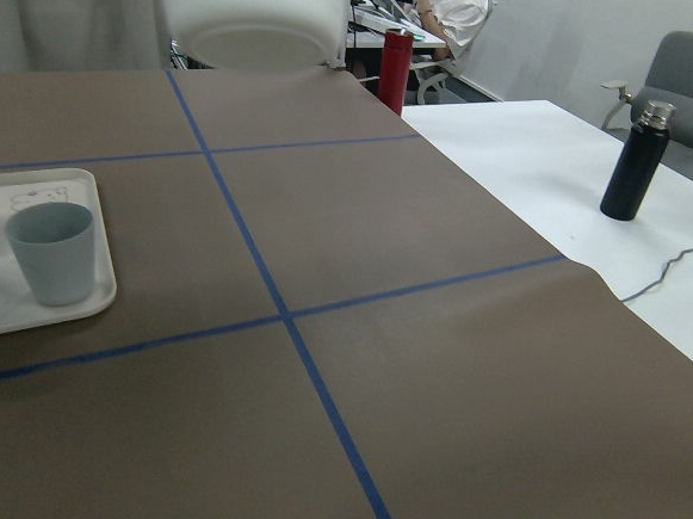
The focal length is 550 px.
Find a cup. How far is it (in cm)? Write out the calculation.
Pixel: (51, 238)
Endpoints: (49, 203), (49, 304)
Size in pixels = 304 - 203 = 101 px
Real size ≈ 10.1 cm
Distance from the camera = focal length * real size / size in pixels = 550 * 10.1 / 101 = 55.0 cm
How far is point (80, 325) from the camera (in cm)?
54.1
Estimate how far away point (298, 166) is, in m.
0.880
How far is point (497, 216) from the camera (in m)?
0.827
